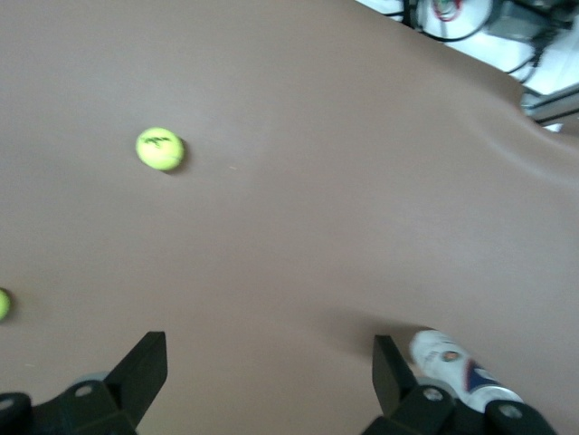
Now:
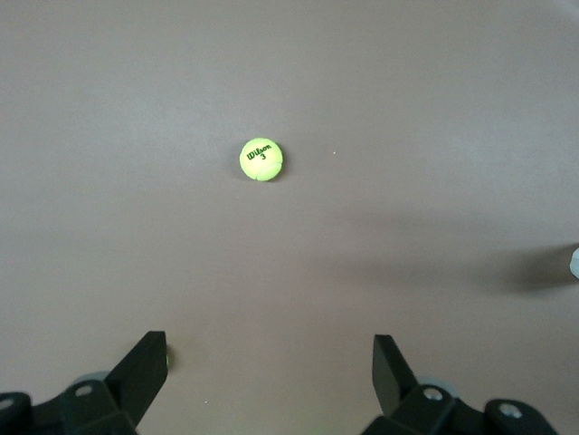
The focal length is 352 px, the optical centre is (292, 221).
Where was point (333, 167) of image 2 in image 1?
[228, 180]
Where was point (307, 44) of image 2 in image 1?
[240, 63]
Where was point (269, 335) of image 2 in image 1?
[116, 318]
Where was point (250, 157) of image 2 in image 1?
[145, 141]
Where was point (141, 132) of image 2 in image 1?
[62, 85]
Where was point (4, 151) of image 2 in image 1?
out of view
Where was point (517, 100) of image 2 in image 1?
[409, 179]
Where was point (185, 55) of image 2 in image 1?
[128, 32]
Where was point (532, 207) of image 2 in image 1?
[396, 279]
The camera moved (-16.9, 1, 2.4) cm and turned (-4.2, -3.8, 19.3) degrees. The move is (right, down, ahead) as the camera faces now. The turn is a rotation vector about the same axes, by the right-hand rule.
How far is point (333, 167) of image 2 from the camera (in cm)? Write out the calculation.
Same point in image 1: (228, 180)
Lens distortion: small
Corrected for the turn = (228, 180) rotated by (4.2, 3.8, -19.3) degrees = (237, 174)
Parallax in x = 237 - 333 = -96 px
Pixels from centre = 237 - 292 = -55 px
Depth = (focal length · move right - pixels from centre · move ahead) / parallax = (352 · (-16.9) - (-55) · 2.4) / (-96) = (-5948.8 - (-132)) / (-96) = -5816.8 / (-96) = 60.6 cm
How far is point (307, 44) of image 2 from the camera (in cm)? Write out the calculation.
Same point in image 1: (240, 63)
Lens distortion: small
Corrected for the turn = (240, 63) rotated by (4.2, 3.8, -19.3) degrees = (207, 57)
Parallax in x = 207 - 307 = -100 px
Pixels from centre = 207 - 292 = -85 px
Depth = (focal length · move right - pixels from centre · move ahead) / parallax = (352 · (-16.9) - (-85) · 2.4) / (-100) = (-5948.8 - (-204)) / (-100) = -5744.8 / (-100) = 57.4 cm
